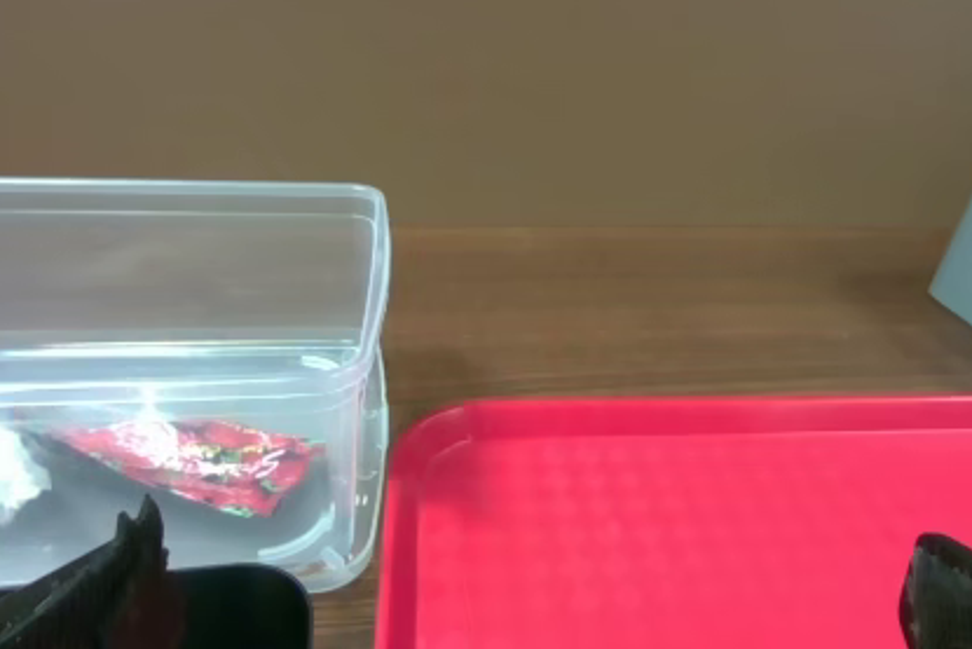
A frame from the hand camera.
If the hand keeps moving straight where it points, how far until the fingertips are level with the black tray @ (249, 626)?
That'd be 11.6 centimeters.
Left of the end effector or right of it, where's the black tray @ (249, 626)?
That's left.
